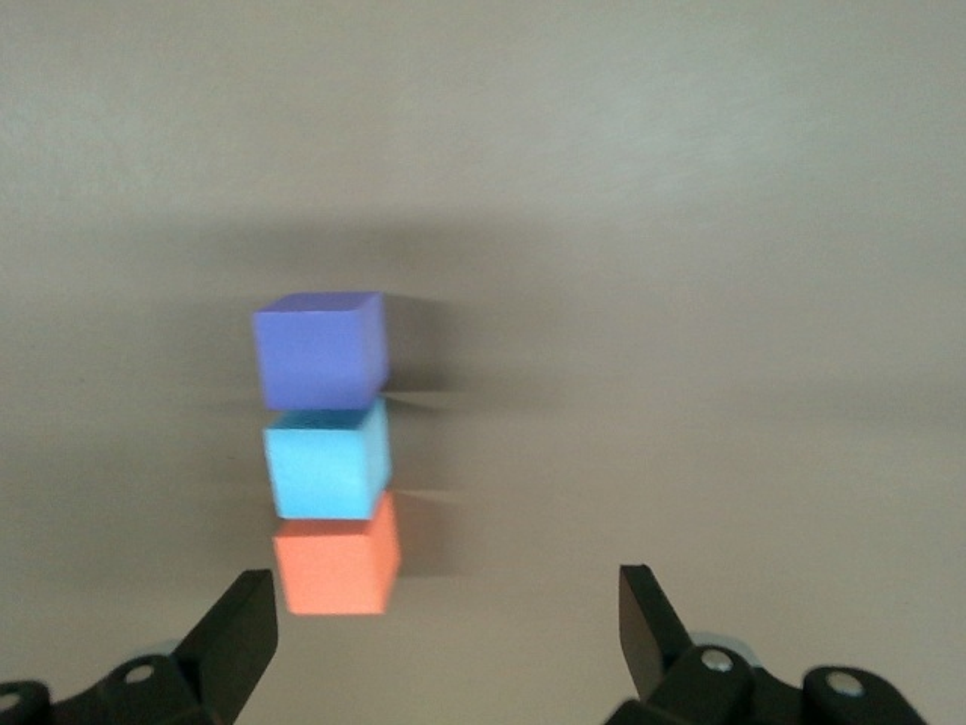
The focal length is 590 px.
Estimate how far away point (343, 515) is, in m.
0.371
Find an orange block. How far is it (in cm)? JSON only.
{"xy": [337, 568], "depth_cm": 38.5}
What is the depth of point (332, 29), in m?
0.343
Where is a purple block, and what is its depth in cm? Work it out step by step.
Location: (319, 349)
Edge pixels: (319, 294), (323, 409)
Size in the image = √((323 - 319)² + (409 - 294)²) = 115 px
True size ≈ 7.1 cm
Distance = focal length · true size / size in the image = 590 · 7.1 / 115 = 36.4 cm
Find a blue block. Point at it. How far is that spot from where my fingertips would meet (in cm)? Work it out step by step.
Where the fingertips would meet: at (448, 577), depth ≈ 16.4 cm
Blue block: at (325, 467), depth ≈ 35.7 cm
Forward = object depth - fingertip depth = 35.7 - 16.4 = 19.3 cm
Right of the fingertips ≈ -8.8 cm
Down from the fingertips ≈ 0.3 cm
Straight-line distance = √(forward² + right² + down²) = √(19.3² + (-8.8)² + 0.3²) = 21.2 cm
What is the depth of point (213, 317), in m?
0.403
